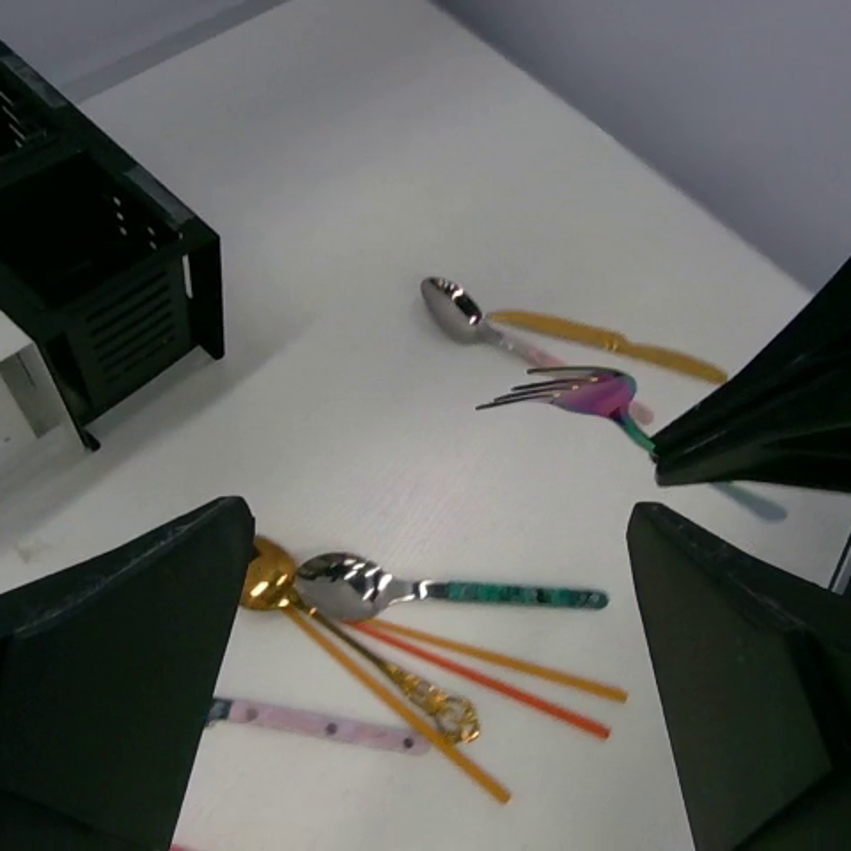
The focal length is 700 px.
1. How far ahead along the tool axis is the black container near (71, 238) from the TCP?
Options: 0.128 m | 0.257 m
0.257 m
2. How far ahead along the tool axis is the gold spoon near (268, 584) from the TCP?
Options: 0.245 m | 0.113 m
0.113 m
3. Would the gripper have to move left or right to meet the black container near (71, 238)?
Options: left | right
left
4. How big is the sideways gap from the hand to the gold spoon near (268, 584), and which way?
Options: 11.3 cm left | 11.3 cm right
11.3 cm left
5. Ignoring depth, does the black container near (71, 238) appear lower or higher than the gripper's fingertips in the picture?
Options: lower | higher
higher
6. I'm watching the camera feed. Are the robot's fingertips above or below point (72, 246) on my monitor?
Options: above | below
below
